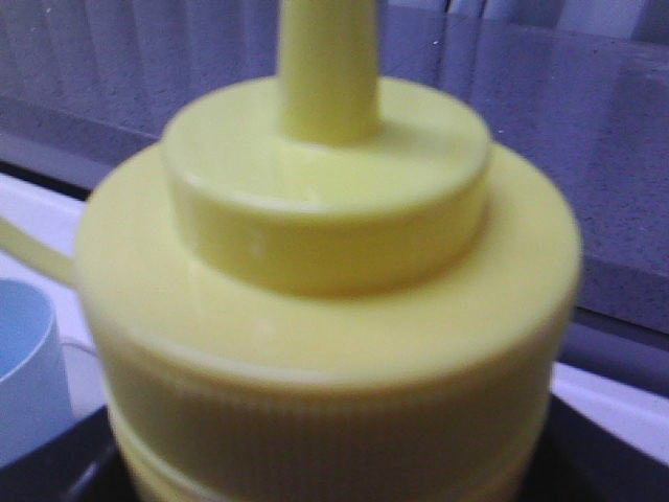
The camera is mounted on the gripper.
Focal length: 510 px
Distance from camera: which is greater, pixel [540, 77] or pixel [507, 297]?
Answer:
Pixel [540, 77]
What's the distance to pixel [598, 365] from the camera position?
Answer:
14.6 inches
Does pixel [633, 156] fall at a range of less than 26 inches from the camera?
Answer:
Yes
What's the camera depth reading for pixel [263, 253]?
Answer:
2.2 inches
